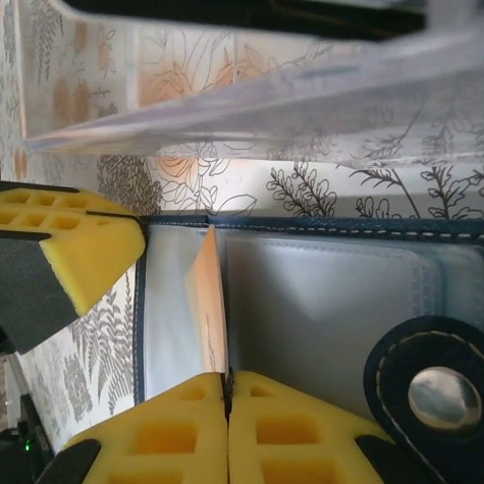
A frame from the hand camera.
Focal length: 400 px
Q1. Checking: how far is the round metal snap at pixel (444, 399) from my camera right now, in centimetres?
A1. About 6.3 centimetres.

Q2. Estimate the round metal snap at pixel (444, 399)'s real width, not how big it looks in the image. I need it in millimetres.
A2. About 11 millimetres.

